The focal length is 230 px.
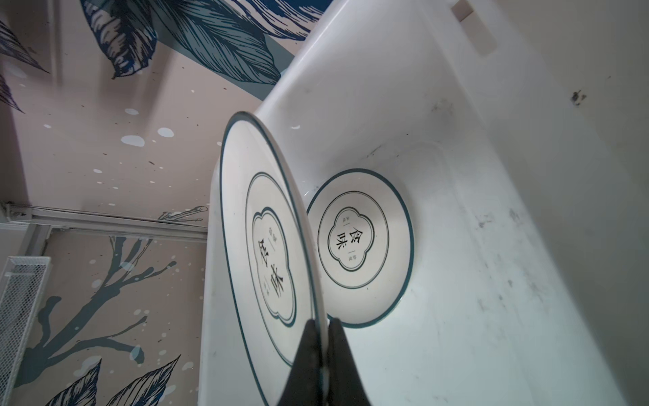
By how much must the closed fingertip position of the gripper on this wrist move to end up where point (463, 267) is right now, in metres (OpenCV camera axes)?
(0.128, 0.007, 0.111)

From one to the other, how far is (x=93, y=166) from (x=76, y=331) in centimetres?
36.7

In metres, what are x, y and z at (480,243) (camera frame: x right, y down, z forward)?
(0.138, 0.036, 0.200)

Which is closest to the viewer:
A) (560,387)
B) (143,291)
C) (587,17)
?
(560,387)

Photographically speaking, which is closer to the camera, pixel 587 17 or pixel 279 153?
pixel 279 153

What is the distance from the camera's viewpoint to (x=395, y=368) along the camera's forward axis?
0.765ft

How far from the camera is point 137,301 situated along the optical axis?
59.9 centimetres

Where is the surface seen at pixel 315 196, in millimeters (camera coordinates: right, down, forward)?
(-11, -4, 340)

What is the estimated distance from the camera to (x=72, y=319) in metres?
0.515

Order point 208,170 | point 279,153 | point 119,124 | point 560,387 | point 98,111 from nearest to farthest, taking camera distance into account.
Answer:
point 279,153, point 560,387, point 98,111, point 119,124, point 208,170

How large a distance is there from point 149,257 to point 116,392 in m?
0.292

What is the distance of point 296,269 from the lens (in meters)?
0.127

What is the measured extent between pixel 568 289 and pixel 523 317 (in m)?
0.035

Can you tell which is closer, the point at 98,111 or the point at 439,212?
the point at 439,212

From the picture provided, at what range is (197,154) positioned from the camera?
1.433ft

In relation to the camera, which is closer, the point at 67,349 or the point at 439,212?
the point at 439,212

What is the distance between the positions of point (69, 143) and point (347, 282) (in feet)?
1.622

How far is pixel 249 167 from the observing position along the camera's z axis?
161 mm

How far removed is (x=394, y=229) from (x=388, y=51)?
0.536 feet

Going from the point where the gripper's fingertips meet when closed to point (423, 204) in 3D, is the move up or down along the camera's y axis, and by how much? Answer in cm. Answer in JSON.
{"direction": "up", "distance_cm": 4.6}

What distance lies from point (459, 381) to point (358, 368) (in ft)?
0.353

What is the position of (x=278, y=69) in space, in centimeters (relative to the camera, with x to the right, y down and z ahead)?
(-6.1, -16.3, 30.5)

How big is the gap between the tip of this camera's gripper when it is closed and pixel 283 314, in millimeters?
61

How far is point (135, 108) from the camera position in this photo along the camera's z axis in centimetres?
33.4

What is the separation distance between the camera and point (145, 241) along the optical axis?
654 millimetres

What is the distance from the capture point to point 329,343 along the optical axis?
0.261ft

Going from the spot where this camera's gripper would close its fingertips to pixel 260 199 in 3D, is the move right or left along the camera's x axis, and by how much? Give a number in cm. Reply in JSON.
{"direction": "left", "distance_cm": 4.2}
